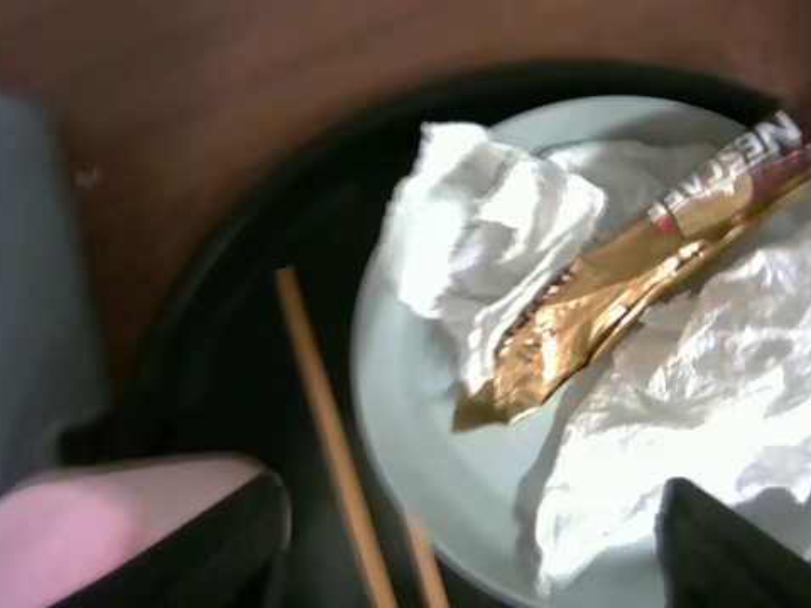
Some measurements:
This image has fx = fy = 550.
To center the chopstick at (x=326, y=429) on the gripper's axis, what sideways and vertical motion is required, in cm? 6.3 left, 7.8 down
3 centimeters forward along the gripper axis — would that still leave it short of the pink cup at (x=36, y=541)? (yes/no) Yes
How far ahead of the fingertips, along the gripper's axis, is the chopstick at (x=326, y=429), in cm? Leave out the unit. 12.1
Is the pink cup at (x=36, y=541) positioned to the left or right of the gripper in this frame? left
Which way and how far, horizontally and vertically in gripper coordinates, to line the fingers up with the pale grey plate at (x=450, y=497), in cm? 0.8 left, 9.0 down
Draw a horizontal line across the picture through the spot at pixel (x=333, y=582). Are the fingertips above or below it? Above
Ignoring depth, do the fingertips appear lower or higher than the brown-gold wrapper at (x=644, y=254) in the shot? Lower
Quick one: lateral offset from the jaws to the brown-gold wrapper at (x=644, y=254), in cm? 5.9 right
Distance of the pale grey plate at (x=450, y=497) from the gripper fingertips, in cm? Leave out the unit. 13.1
